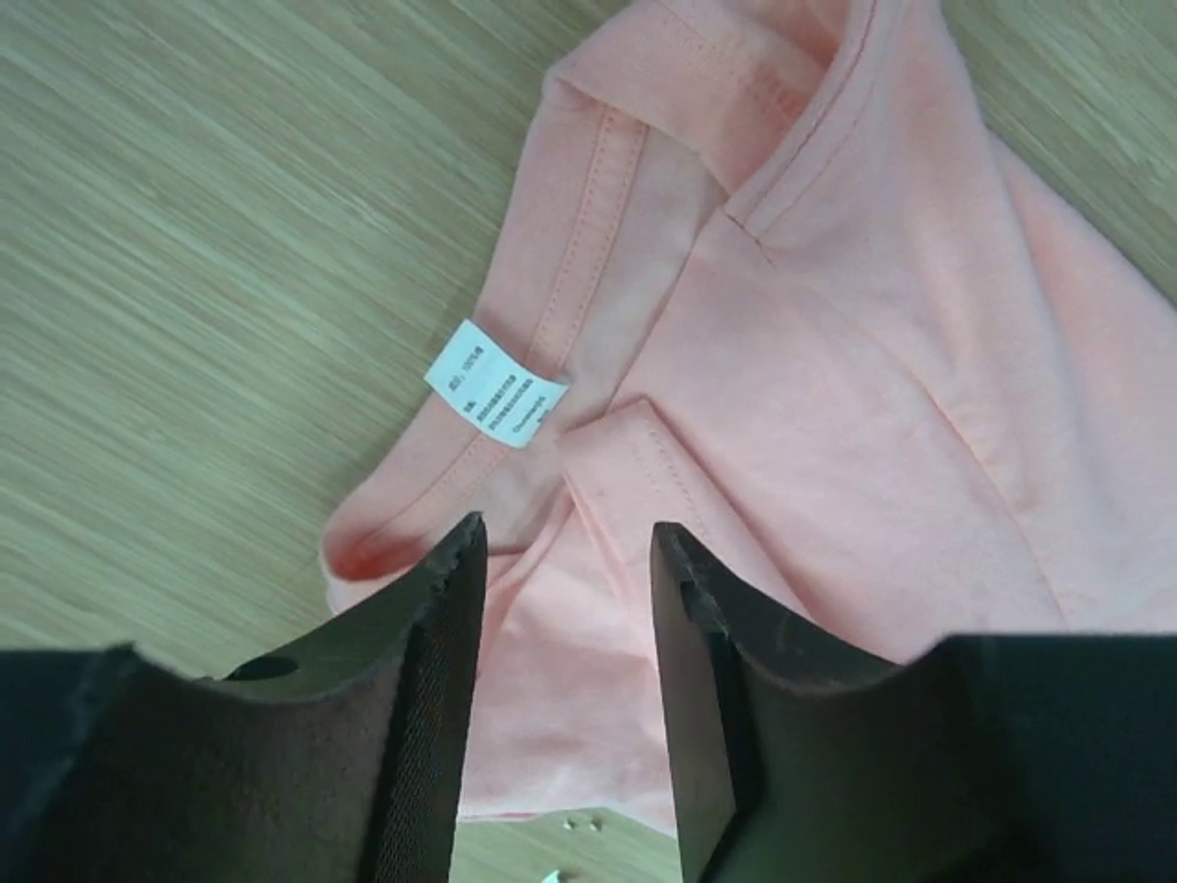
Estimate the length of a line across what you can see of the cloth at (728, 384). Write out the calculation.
Real size: about 23.1 cm
Endpoints: (322, 545), (1101, 238)
Size in pixels = sqrt((1101 - 322)^2 + (545 - 238)^2) = 837 px
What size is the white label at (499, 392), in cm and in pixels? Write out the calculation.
Real size: about 3.3 cm
Endpoints: (441, 354), (541, 420)
Size in pixels = sqrt((541 - 441)^2 + (420 - 354)^2) = 120 px
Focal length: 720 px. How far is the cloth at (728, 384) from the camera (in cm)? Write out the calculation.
Distance = focal length * real size / size in pixels = 720 * 23.1 / 837 = 19.9 cm
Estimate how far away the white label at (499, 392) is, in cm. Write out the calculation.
Distance = focal length * real size / size in pixels = 720 * 3.3 / 120 = 19.8 cm
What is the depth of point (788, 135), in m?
0.171
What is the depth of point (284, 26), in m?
0.170
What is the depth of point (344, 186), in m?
0.186
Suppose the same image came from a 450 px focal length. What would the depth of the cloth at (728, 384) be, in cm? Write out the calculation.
Distance = focal length * real size / size in pixels = 450 * 23.1 / 837 = 12.4 cm
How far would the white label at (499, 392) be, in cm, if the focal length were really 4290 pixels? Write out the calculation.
Distance = focal length * real size / size in pixels = 4290 * 3.3 / 120 = 118.0 cm
